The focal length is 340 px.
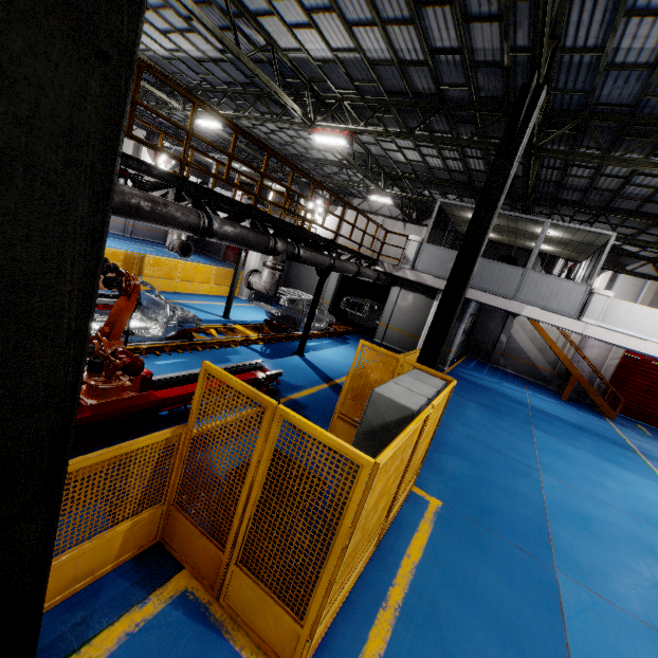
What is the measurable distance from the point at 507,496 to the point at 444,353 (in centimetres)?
1082

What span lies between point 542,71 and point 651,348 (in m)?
9.25

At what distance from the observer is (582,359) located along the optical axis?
70.0 ft

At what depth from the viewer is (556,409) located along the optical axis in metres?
16.6

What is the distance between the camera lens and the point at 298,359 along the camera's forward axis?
1184 centimetres

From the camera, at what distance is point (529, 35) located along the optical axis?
705 cm

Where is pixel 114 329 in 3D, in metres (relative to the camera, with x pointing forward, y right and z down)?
(5.53, -3.48, 0.01)

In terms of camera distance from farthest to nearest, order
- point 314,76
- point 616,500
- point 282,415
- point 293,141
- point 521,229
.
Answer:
point 293,141 > point 521,229 > point 314,76 > point 616,500 > point 282,415

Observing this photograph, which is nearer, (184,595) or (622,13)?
(184,595)

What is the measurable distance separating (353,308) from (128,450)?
2166 centimetres

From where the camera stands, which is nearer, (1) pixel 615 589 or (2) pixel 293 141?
(1) pixel 615 589

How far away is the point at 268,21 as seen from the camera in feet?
30.8

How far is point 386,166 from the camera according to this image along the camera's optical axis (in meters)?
18.3

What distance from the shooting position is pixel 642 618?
4999 millimetres

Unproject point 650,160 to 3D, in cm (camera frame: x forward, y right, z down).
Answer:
(822, 782, -411)

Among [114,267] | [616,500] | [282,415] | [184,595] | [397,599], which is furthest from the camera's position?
[616,500]

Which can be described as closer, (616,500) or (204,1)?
(616,500)

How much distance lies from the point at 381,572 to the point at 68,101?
17.4ft

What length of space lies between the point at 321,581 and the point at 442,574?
2.76 meters

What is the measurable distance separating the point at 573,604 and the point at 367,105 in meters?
14.2

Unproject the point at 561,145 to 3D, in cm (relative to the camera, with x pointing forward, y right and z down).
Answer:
(1078, 740, -585)

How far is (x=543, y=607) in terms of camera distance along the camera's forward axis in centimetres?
463

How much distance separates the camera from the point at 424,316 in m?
18.0
